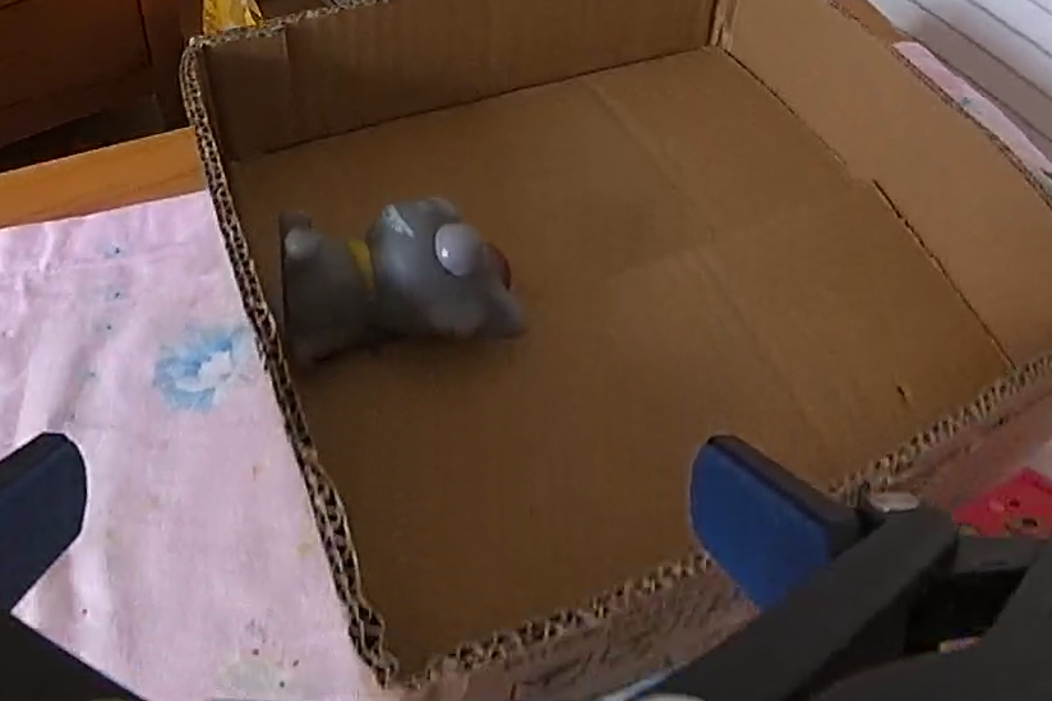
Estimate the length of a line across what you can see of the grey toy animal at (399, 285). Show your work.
Physical span ~ 4.1 cm
Edges: (388, 205), (406, 335)
Apparent span = sqrt((406 - 388)**2 + (335 - 205)**2) = 131 px
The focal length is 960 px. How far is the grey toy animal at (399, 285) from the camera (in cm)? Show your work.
Depth = focal length * physical span / apparent span = 960 * 4.1 / 131 = 30.0 cm
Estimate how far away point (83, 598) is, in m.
0.264
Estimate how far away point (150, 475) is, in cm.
29.5
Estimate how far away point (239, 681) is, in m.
0.246
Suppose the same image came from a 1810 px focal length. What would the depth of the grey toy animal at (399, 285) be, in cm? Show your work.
Depth = focal length * physical span / apparent span = 1810 * 4.1 / 131 = 56.6 cm
